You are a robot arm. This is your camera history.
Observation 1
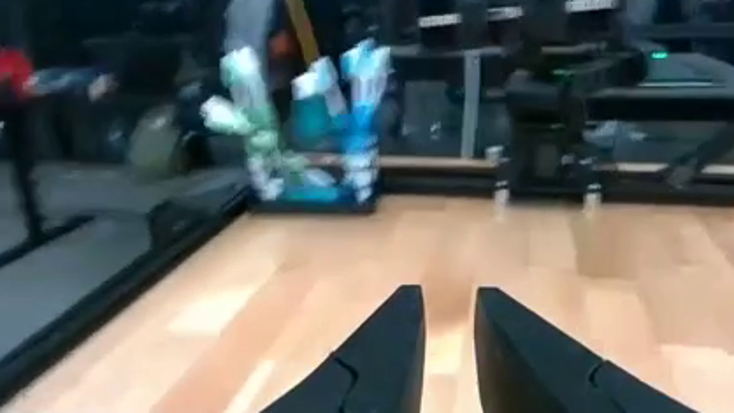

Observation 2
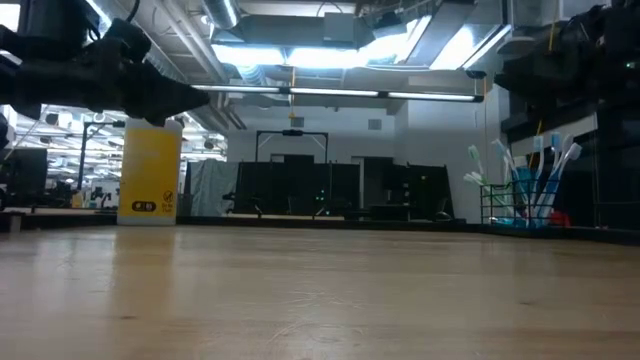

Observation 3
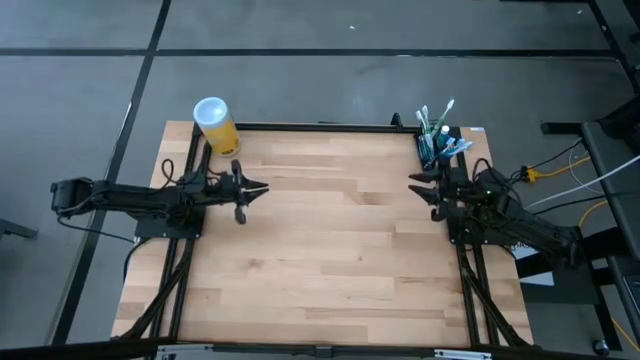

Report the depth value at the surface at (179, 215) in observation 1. Depth: 0.64 m.
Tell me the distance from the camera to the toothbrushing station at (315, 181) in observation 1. I'd estimate 0.69 m.
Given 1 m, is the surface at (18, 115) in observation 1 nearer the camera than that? no
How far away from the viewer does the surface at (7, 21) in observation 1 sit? The depth is 3.91 m.
